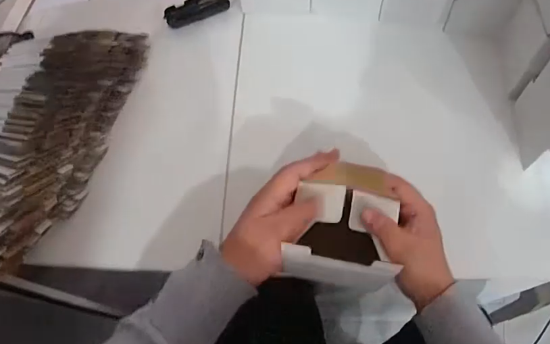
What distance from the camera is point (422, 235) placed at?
41.8cm

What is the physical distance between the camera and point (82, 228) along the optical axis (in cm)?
53.4

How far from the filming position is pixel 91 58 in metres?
0.50

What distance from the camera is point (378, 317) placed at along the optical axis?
128.2cm

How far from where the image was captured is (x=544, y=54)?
46.6 cm

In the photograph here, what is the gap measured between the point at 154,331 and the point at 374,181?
0.921 feet

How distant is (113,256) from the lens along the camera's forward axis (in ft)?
1.69

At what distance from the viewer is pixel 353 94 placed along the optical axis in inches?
24.10

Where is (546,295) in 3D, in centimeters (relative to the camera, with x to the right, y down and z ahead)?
(60.9, 24.6, 74.6)

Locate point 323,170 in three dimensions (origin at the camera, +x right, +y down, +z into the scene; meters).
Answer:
(0.052, -0.002, 0.446)

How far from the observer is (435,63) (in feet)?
2.02

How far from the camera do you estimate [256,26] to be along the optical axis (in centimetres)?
65.4

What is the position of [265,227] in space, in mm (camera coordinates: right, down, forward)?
(-9, 54, 401)

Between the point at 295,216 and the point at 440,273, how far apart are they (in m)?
0.17
